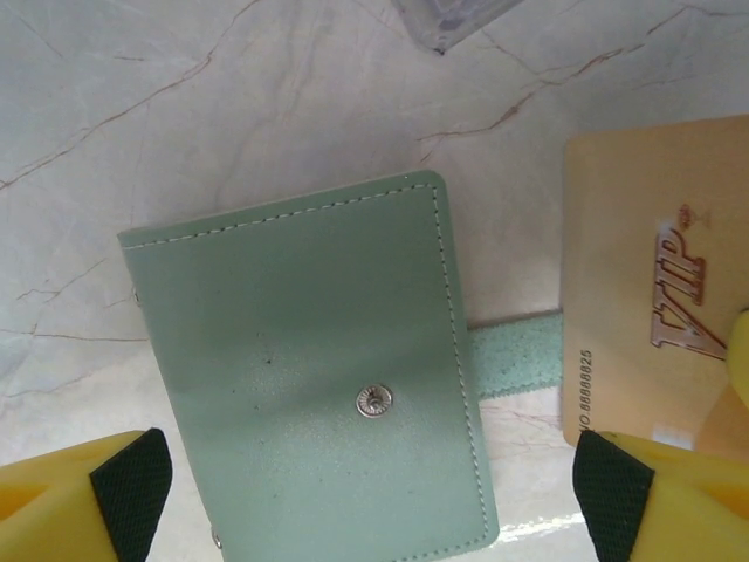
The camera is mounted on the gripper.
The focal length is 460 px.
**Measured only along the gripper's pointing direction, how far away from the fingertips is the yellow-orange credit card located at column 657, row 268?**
The yellow-orange credit card located at column 657, row 268 is 25 millimetres ahead.

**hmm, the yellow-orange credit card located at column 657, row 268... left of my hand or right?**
Right, I think.

